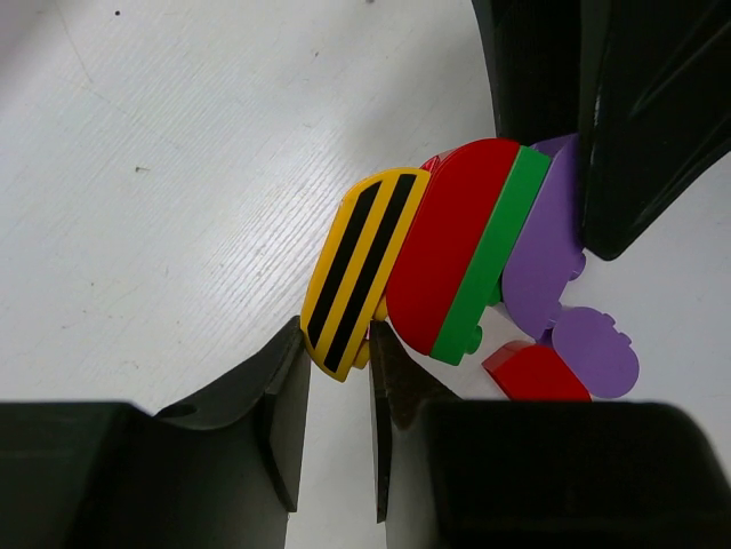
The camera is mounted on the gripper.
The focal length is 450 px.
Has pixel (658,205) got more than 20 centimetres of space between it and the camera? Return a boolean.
false
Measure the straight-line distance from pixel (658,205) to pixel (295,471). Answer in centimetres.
Roughly 11.7 centimetres in a straight line.
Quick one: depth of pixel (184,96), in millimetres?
Somewhere near 322 millimetres.
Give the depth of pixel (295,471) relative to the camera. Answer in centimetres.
Roughly 12.0 centimetres from the viewpoint.
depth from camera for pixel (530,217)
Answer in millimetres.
The depth is 122 millimetres.
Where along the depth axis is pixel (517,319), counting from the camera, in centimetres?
Maybe 12.8 centimetres.
